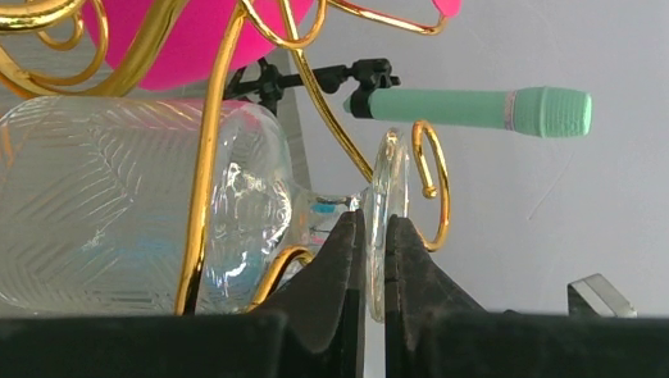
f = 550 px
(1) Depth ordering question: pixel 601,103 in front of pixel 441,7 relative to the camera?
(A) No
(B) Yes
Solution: (A)
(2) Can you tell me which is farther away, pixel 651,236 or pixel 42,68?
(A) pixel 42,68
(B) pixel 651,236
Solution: (B)
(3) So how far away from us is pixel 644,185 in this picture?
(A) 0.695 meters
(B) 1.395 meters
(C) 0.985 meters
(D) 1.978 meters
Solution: (A)
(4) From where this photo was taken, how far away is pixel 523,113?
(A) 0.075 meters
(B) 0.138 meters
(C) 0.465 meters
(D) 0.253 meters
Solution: (C)
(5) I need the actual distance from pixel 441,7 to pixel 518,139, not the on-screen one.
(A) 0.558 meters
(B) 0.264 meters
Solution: (A)
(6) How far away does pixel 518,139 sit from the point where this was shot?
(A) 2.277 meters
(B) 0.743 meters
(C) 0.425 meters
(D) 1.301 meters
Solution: (B)
